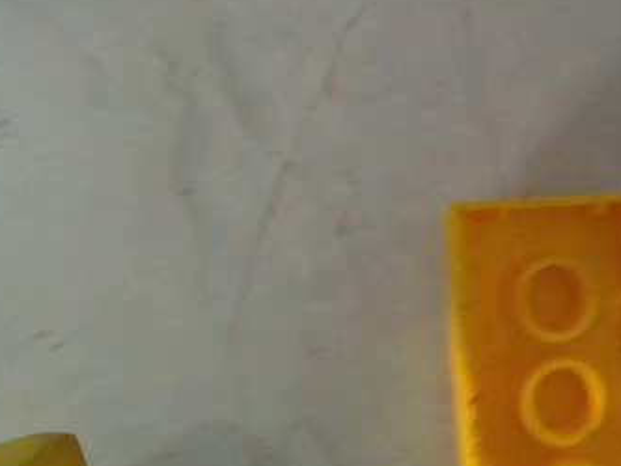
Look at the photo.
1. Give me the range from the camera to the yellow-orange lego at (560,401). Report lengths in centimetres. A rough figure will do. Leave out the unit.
11
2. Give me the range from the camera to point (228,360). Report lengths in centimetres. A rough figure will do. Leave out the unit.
12
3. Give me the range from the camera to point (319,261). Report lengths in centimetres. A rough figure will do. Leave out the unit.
12
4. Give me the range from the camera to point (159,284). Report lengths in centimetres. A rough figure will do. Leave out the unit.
12
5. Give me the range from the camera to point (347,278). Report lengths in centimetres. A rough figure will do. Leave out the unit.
12
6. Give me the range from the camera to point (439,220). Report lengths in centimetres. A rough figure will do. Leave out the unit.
12
